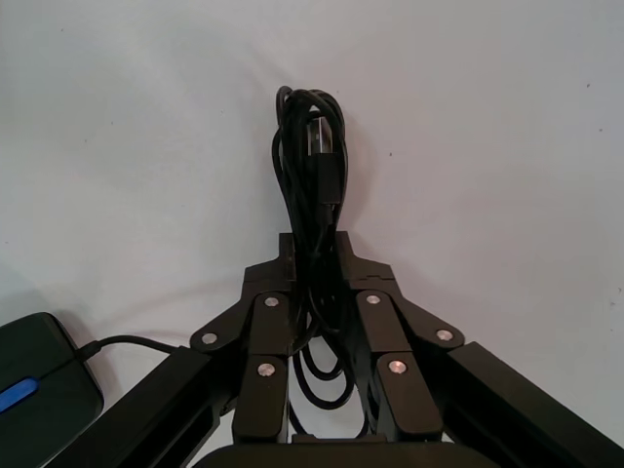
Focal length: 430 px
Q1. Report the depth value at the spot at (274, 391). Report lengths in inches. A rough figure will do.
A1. 3 in.

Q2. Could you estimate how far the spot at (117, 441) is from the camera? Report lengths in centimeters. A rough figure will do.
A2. 7 cm.

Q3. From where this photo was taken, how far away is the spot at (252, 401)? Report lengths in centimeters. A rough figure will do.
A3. 8 cm.

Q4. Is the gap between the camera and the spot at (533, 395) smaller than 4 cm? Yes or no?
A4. No.

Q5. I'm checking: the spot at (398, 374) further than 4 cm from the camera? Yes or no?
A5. Yes.

